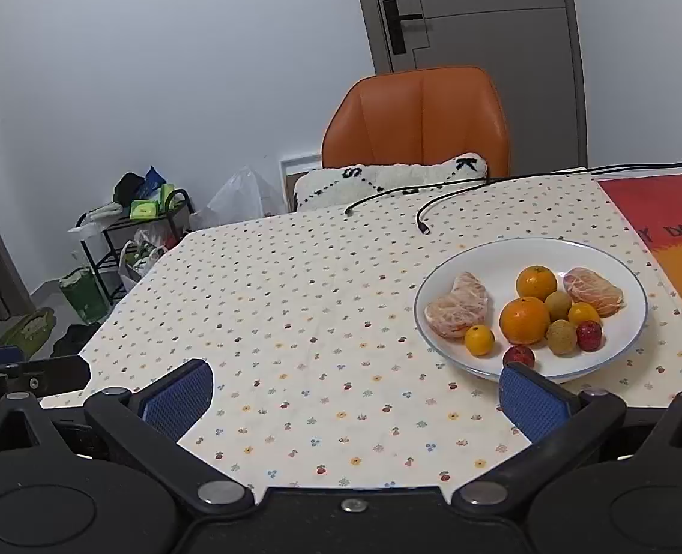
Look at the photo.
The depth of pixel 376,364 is 0.4m.
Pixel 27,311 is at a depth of 2.4m.
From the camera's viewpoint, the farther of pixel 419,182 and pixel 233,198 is pixel 233,198.
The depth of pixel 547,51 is 1.5m.
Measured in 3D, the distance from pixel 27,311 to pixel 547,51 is 3.3m.
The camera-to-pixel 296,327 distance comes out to 0.5m.
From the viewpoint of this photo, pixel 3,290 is 2.4m away.
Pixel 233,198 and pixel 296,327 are 1.4m apart.
